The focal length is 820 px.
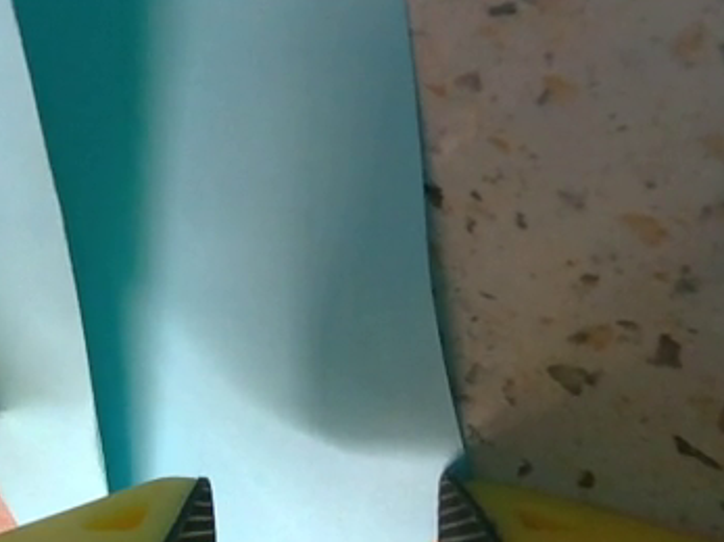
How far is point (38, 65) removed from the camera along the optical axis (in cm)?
10.2

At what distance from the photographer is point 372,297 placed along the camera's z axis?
0.088 meters

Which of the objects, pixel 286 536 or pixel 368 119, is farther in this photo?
pixel 286 536

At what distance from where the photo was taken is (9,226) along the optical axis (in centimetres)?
12.3

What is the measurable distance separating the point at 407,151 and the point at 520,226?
0.012 metres

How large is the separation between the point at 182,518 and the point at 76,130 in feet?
0.171

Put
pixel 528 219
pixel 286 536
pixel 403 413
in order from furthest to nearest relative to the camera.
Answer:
pixel 286 536 > pixel 403 413 > pixel 528 219

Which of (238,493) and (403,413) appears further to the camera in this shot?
(238,493)

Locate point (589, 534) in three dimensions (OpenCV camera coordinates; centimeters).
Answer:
(2.1, 2.4, 7.7)

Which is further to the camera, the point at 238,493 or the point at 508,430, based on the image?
the point at 238,493

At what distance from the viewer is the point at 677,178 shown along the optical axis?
2.49 inches

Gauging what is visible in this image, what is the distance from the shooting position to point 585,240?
0.070 m

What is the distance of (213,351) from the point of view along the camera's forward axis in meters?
0.110

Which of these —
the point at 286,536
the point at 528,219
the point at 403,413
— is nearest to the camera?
the point at 528,219

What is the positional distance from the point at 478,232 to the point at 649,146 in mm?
18

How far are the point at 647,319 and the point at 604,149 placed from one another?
0.051 ft

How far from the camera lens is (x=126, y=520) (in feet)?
0.260

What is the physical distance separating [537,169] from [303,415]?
50mm

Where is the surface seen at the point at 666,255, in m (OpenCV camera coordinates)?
(0.024, -0.001, 0.067)

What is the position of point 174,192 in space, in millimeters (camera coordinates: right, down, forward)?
(-23, -10, 98)

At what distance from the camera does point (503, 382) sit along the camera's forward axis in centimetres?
8.3

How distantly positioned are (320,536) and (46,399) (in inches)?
2.16

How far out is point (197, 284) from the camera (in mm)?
104
